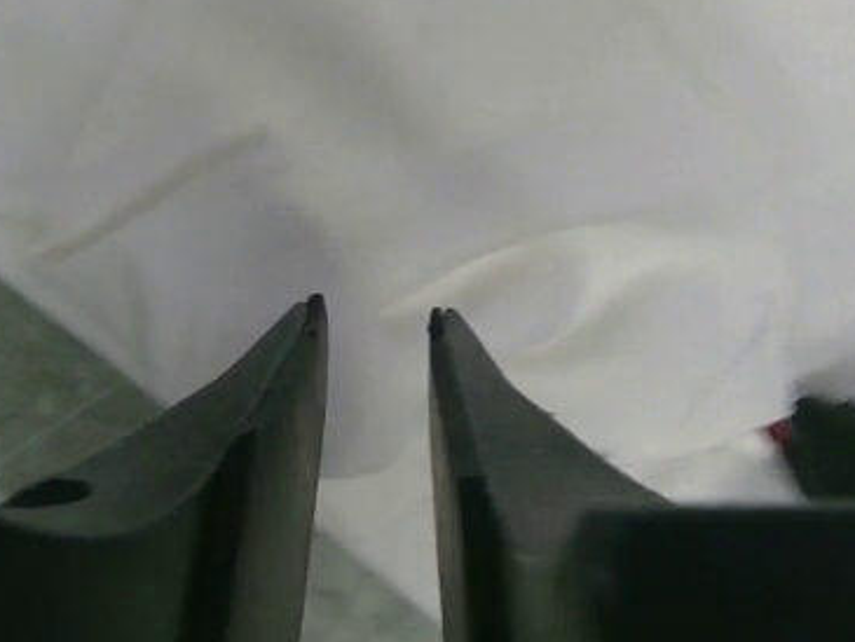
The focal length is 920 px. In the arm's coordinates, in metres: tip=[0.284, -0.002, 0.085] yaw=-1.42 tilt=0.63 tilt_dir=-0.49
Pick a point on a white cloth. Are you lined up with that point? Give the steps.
White cloth: at (528, 1)
Where the gripper would land if it went straight down: (259, 174)
Error right in the picture ~ 0.067 m
Error up in the picture ~ 0.037 m
Picture right, in the arm's axes = (cos(yaw), sin(yaw)) = (cos(-1.42), sin(-1.42)) = (0.150, -0.989)
Picture up, in the arm's axes = (-sin(yaw), cos(yaw)) = (0.989, 0.150)
Move = error right * picture right + error up * picture up = 0.067 * (0.150, -0.989) + 0.037 * (0.989, 0.150) = (0.047, -0.061) m
Goal = tip + move = (0.284, -0.002) + (0.047, -0.061) = (0.331, -0.063) m
Length of the move = sqrt(0.047**2 + (-0.061)**2) = 0.077 m
Lined up (within 0.02 m)? 0.077 >= 0.02, so no
